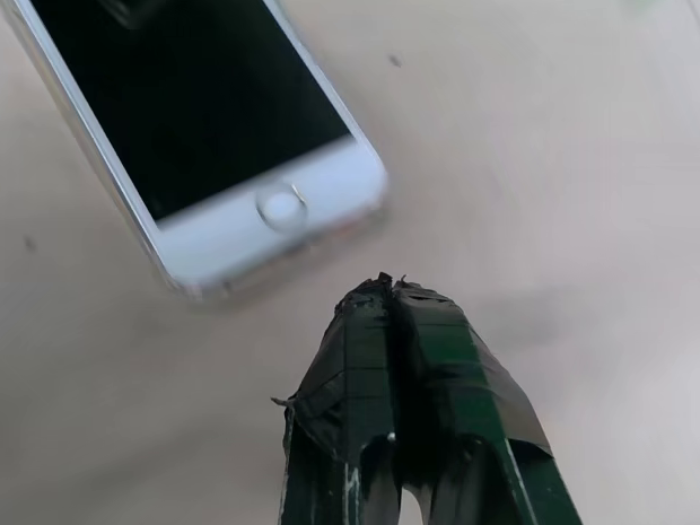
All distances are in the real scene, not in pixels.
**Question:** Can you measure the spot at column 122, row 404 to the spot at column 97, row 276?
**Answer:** Around 2.9 centimeters.

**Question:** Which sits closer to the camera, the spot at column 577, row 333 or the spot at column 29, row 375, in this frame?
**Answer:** That would be the spot at column 29, row 375.

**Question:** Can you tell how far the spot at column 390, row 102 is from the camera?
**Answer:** I'd say 12.8 centimeters.

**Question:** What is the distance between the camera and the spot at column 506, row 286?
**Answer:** I'd say 12.5 centimeters.

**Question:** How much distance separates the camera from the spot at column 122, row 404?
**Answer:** 9.1 centimeters, roughly.

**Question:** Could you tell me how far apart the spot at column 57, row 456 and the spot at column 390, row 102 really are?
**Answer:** Straight line: 11.7 centimeters.

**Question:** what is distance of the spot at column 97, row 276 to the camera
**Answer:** About 9.7 centimeters from the camera.

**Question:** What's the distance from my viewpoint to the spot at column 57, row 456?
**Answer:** 8.7 centimeters from the camera.

